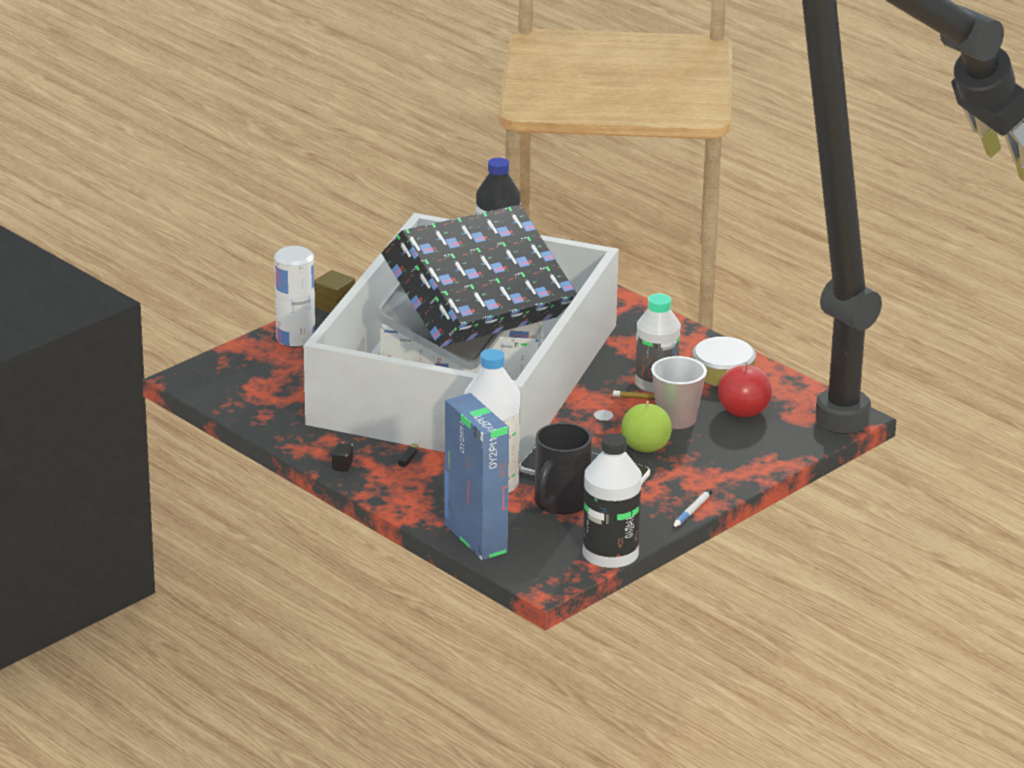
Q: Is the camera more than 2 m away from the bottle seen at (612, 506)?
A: yes
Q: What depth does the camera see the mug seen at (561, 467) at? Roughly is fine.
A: ~4.1 m
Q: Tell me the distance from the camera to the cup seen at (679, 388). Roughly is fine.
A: ~4.3 m
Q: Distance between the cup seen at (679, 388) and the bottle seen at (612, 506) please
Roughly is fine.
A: ~0.3 m
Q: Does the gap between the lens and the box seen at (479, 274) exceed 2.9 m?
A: yes
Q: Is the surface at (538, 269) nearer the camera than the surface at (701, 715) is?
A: yes
